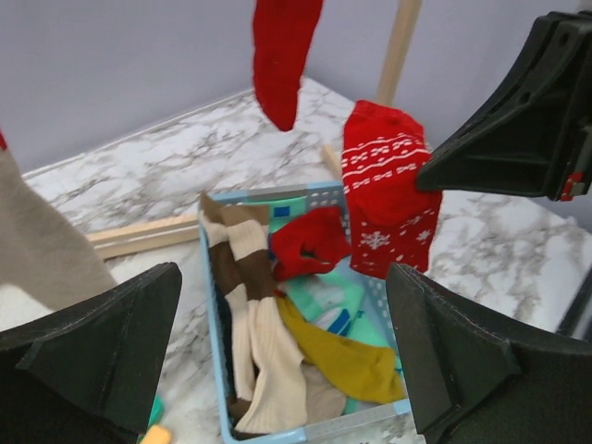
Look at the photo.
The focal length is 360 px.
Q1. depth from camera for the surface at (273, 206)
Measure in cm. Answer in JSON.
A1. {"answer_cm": 48.5}

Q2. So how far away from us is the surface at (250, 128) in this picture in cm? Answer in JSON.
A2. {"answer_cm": 72.0}

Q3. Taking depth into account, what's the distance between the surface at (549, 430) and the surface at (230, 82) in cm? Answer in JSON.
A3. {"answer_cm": 83.2}

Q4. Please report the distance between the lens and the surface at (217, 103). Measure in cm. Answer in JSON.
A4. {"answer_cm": 77.2}

